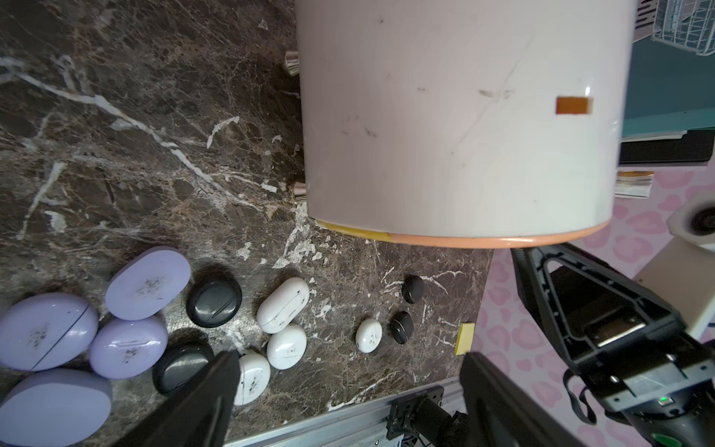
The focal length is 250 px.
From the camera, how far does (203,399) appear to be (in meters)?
0.073

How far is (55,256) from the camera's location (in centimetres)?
18.2

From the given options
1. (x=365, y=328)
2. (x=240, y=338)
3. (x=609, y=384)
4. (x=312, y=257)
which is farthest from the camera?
(x=365, y=328)

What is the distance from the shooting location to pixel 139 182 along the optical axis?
0.206m

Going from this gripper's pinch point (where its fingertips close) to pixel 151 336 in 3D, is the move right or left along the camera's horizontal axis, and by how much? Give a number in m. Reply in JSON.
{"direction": "left", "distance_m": 0.165}

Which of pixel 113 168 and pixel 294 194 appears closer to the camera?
pixel 113 168

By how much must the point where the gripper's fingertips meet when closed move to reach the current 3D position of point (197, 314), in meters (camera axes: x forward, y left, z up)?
(0.135, 0.140, -0.028)

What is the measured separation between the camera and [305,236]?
313 mm

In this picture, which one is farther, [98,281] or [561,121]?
[98,281]

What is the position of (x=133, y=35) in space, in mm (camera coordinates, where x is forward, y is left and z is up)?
(192, 166, 136)

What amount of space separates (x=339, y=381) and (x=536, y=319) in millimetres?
305

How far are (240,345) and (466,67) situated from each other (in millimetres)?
309

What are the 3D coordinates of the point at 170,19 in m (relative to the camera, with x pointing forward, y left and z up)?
(0.205, 0.147, 0.157)

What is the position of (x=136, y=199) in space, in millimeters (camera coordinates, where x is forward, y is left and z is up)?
(206, 176, 19)

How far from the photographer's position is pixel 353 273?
1.225 ft

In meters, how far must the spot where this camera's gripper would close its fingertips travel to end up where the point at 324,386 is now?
0.326

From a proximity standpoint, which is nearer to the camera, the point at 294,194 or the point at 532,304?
the point at 532,304

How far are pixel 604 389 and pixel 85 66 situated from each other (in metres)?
0.405

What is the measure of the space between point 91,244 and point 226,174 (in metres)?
0.112

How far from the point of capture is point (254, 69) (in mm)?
250

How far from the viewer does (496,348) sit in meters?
0.745

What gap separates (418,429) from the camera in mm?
516

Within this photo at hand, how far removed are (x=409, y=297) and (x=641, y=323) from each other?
0.315 meters

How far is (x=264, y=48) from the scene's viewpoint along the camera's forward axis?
0.832 ft

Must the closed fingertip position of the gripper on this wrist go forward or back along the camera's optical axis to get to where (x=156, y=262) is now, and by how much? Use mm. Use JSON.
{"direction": "forward", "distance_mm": 104}

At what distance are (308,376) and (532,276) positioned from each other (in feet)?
0.995

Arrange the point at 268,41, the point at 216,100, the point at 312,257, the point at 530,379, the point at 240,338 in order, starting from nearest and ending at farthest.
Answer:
1. the point at 216,100
2. the point at 268,41
3. the point at 240,338
4. the point at 312,257
5. the point at 530,379
